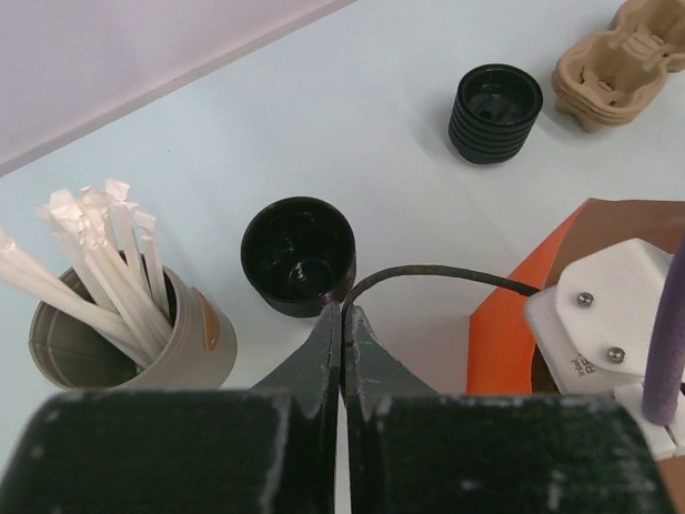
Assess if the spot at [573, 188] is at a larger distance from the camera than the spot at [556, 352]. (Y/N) Y.
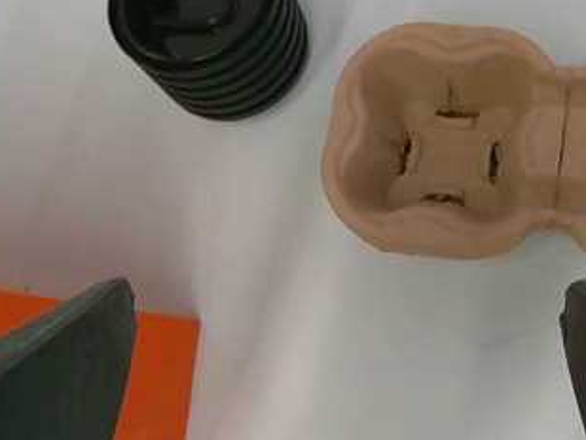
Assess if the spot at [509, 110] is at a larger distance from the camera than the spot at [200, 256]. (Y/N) N.
